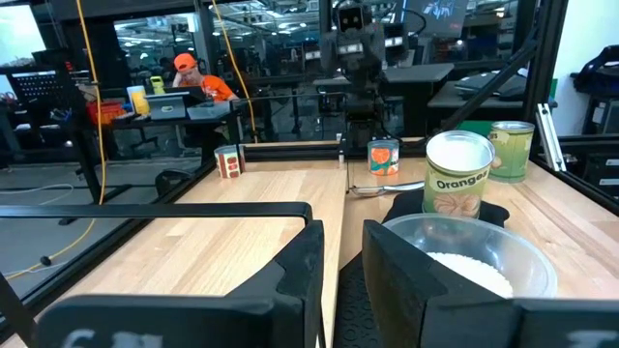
Query: How far forward is the silver-topped can at (458, 150), measured from the fingertips along where the gripper points (m)? A rough figure will do.
Result: 0.23 m.
Query: Horizontal alignment with the silver-topped can at (458, 150) requires moving which way, left or right?
Result: Right.
